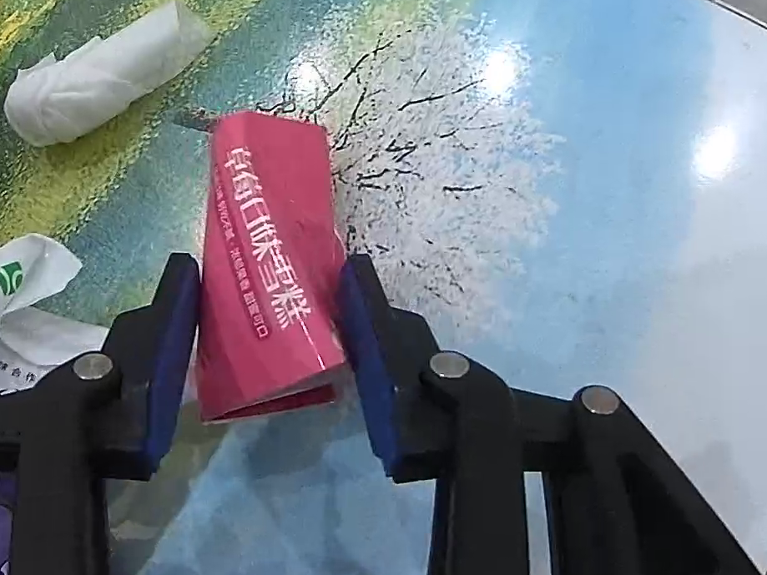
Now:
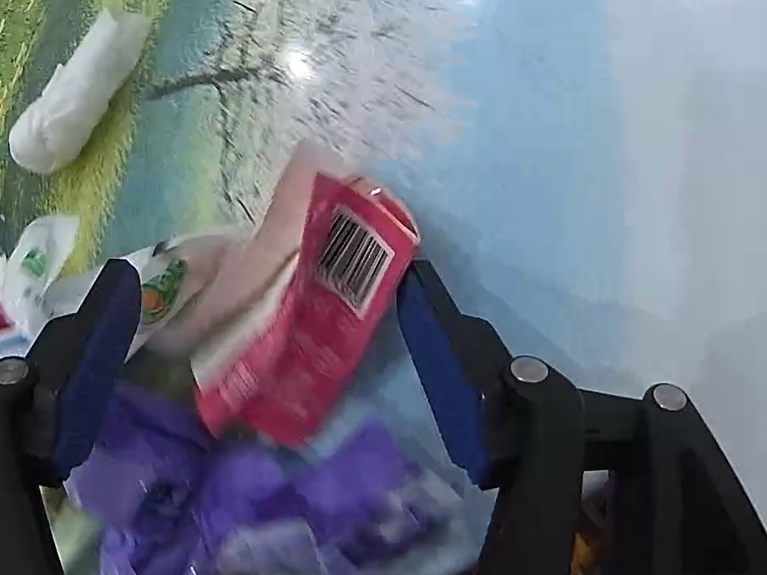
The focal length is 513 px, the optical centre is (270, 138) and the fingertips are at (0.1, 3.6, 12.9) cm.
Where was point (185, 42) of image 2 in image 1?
[241, 80]
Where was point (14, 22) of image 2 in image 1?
out of view
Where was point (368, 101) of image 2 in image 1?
[408, 259]
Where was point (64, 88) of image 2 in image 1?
[91, 68]
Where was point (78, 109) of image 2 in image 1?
[96, 99]
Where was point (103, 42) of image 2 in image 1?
[155, 41]
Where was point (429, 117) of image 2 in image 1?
[461, 307]
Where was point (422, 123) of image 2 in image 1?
[452, 311]
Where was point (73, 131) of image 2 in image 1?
[80, 117]
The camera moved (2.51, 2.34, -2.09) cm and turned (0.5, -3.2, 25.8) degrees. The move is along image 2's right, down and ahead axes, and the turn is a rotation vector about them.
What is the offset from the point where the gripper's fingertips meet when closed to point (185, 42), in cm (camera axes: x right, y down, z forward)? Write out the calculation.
Same point in image 1: (241, 80)
Lens distortion: small
With the camera's turn undone = (241, 80) rotated by (-0.5, 3.2, -25.8) degrees = (247, 97)
Disparity in x = 247 - 185 = 62 px
Pixels from centre = 247 - 270 = -23 px
Depth = (focal length * move right - pixels from centre * move ahead) / disparity = (513 * 2.51 - (-23) * (-2.09)) / 62 = (1287.63 - 48.07) / 62 = 1239.56 / 62 = 20.0 cm
Right of the camera = (x - centre x) * depth / focal length = (185 - 270) * 20.0 / 513 = -3.3 cm
Down from the camera = (y - centre y) * depth / focal length = (42 - 138) * 20.0 / 513 = -3.7 cm
From the fingertips = (right, down, depth) - fingertips = (-3.3, -3.7, 20.0) - (0.1, 3.6, 12.9) = (-3.4, -7.3, 7.1) cm
Between the fingers? no
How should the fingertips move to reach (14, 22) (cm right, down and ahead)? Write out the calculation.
Same point in image 1: out of view, so can't triangulate
Estimated depth: about 27.4 cm
Right of the camera: about -15.3 cm
Down from the camera: about -6.9 cm
From the fingertips = (right, down, depth) - fingertips = (-15.3, -6.9, 27.4) - (0.1, 3.6, 12.9) = (-15.4, -10.5, 14.5) cm
Between the fingers? no
